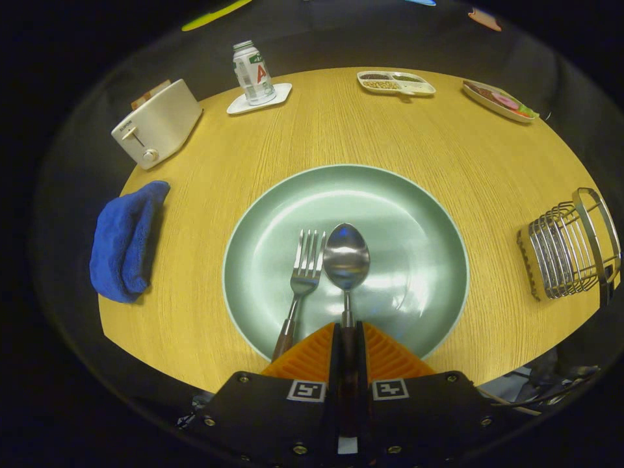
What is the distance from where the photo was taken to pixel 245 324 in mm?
147

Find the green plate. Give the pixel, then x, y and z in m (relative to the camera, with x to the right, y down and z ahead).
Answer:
[423, 214], at (0.095, -0.020, 0.162)

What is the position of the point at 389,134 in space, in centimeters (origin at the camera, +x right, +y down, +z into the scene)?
(9.8, -15.6, 23.9)

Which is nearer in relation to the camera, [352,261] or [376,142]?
[352,261]

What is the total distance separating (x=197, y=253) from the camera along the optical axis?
8.22 inches

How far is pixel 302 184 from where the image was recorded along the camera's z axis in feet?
0.63

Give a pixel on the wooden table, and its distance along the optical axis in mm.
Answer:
(202, 325), 173 mm

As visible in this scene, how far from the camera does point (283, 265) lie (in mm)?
177

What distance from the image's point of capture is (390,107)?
27.3 centimetres

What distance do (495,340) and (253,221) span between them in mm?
260

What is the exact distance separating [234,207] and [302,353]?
18.7cm

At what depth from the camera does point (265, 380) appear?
6.5 centimetres

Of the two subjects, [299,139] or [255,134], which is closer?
[299,139]

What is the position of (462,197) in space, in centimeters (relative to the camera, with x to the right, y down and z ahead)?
(15.7, -4.6, 17.7)

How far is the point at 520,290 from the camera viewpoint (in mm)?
119

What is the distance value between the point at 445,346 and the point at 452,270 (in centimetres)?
7.7

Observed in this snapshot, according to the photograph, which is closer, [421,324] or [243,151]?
[421,324]

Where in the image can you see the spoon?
(346, 263)

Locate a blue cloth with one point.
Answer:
(124,240)

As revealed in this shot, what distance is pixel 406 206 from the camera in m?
0.17

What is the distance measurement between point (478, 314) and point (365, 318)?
0.10m
